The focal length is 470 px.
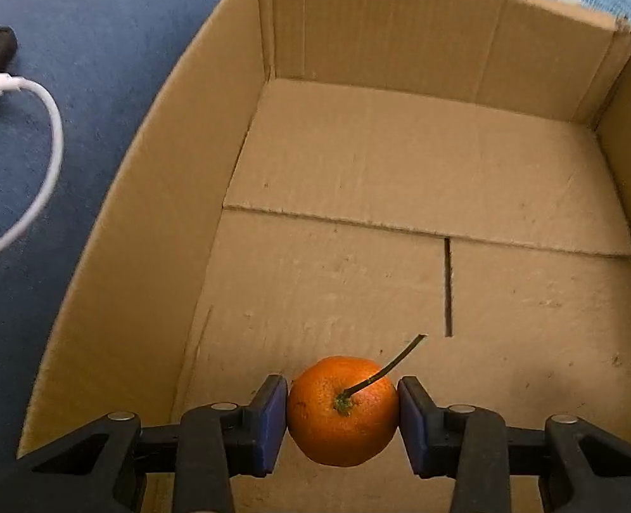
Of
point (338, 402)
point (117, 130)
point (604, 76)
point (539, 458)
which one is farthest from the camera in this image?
point (604, 76)

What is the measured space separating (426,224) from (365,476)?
0.15 metres

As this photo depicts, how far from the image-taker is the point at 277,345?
0.766 feet

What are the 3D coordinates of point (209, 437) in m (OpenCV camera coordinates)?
(-0.021, 0.035, 0.086)

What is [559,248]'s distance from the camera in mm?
263

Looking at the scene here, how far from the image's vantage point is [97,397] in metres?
0.14

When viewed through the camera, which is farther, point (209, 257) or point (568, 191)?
point (568, 191)

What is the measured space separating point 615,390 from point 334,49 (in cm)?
28.7

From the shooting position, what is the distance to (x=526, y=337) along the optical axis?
23.5 cm

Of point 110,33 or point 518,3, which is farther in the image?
point 518,3

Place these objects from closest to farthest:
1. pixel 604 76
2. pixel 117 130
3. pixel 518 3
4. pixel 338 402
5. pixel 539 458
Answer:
1. pixel 539 458
2. pixel 338 402
3. pixel 117 130
4. pixel 518 3
5. pixel 604 76

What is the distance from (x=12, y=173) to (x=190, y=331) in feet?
0.40

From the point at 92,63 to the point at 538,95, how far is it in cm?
30.0

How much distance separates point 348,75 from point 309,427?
0.904ft

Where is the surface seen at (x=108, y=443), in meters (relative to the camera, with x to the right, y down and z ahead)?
(-0.041, 0.036, 0.081)

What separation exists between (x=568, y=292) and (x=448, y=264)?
0.247 ft

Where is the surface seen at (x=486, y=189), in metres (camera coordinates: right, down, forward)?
(0.109, -0.044, 0.288)

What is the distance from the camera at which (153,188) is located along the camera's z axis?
0.605 feet

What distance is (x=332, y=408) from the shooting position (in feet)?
0.42

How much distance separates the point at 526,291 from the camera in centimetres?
25.0

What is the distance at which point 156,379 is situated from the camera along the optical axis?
0.636ft

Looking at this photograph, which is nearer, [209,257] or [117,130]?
[117,130]

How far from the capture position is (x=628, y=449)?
7.2 centimetres
